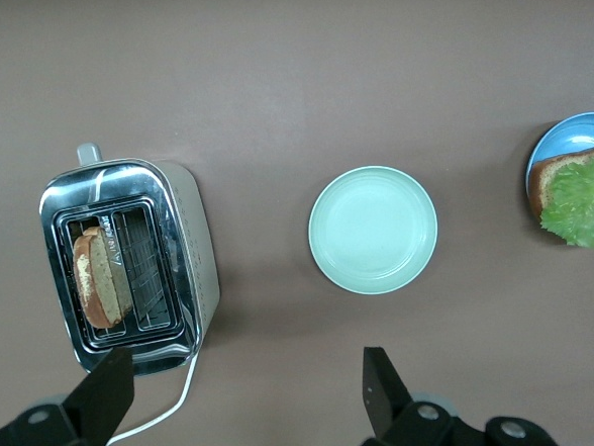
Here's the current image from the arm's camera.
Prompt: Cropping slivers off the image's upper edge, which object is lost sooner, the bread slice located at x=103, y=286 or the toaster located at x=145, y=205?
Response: the toaster

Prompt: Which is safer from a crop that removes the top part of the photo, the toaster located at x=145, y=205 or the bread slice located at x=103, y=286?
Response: the bread slice

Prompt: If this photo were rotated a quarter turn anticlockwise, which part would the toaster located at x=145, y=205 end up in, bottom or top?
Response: bottom

